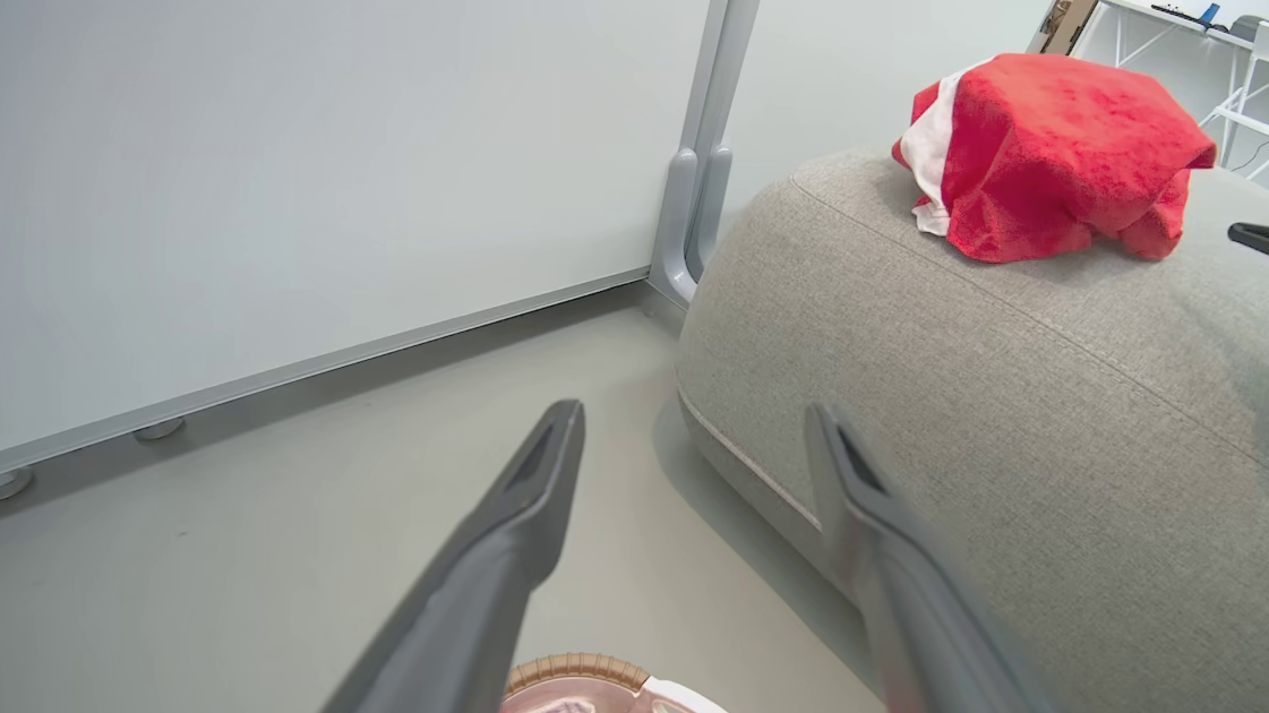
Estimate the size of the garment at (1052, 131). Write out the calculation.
Physical size ≈ 12.1 cm
Opposite edges: (1051, 54), (1056, 253)
Size in pixels = √((1056 − 1051)² + (253 − 54)²) = 199 px
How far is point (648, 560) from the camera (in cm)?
50.9
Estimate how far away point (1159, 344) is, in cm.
29.7
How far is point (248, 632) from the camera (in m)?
0.39
